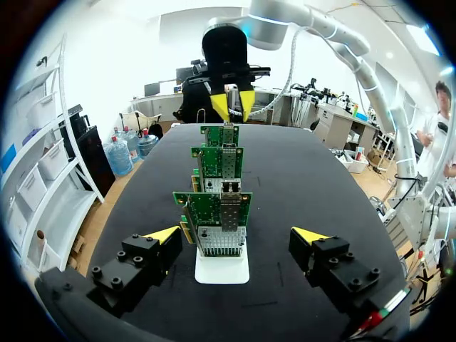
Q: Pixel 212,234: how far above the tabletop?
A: 94 millimeters.
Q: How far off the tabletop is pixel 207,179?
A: 105 millimeters.
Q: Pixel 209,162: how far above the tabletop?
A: 128 millimeters.
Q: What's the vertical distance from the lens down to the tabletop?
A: 235 millimeters.
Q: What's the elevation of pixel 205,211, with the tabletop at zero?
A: 129 millimeters.
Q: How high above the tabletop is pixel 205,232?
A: 97 millimeters.
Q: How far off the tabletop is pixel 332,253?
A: 166 millimeters.
